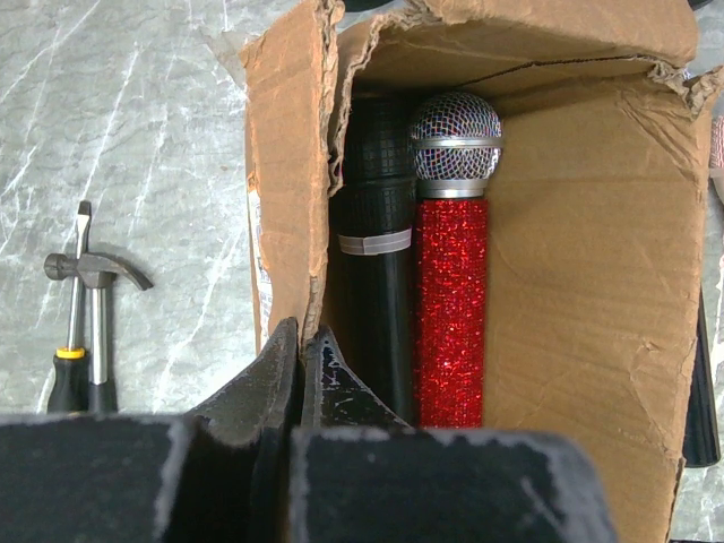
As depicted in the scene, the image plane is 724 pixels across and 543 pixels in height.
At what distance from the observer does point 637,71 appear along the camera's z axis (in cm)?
18.8

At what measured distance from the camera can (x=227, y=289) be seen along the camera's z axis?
0.319 meters

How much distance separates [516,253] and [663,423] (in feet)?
0.338

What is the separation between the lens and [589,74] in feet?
0.647

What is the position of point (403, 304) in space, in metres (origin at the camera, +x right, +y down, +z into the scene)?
(0.020, 0.017, 0.246)

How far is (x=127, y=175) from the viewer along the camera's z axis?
31.2 centimetres

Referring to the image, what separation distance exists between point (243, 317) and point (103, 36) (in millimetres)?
203

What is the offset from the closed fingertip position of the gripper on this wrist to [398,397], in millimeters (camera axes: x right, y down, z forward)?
(34, 46, 102)

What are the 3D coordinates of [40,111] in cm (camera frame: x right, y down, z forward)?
(-21.3, -10.6, 30.7)

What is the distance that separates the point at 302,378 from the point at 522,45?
129 millimetres

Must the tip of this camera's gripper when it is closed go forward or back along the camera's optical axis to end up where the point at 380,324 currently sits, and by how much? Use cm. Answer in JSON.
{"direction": "forward", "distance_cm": 9.4}

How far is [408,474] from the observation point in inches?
1.26

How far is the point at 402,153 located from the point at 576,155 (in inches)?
3.17

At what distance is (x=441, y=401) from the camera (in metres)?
0.263

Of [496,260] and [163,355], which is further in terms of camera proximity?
[163,355]

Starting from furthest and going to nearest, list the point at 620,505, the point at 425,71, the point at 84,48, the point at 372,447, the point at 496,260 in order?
the point at 84,48 > the point at 496,260 > the point at 620,505 > the point at 425,71 > the point at 372,447

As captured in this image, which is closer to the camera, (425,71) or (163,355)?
(425,71)

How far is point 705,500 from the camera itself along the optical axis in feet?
1.086

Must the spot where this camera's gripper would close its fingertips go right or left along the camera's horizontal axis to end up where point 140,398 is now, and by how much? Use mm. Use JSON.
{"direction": "left", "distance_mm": 137}

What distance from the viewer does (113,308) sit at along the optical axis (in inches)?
12.61

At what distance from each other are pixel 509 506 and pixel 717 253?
1.163 feet

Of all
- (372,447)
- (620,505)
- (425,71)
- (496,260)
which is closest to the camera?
(372,447)

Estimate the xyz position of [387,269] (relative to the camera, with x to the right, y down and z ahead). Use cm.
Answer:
(1.2, -0.1, 23.7)

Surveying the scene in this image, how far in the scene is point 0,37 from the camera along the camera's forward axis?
30.3 cm

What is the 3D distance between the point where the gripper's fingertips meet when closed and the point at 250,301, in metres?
0.180

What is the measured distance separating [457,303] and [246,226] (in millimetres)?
145

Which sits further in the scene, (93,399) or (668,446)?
(93,399)
